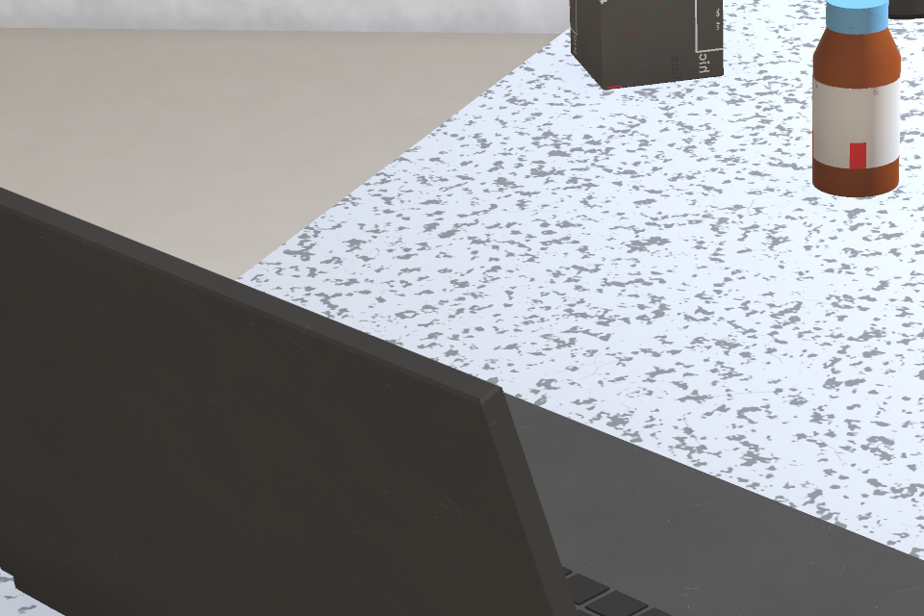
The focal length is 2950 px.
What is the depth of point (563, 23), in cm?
397.9
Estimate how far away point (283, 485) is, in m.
0.884
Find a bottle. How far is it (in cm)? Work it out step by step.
Pixel: (856, 101)
Opposite edges: (812, 98), (900, 98)
Span in pixels = 900 - 812 = 88 px
Physical span ≈ 4.2 cm
Distance = focal length × physical span / span in pixels = 2950 × 4.2 / 88 = 140.8 cm
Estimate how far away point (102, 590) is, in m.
1.049
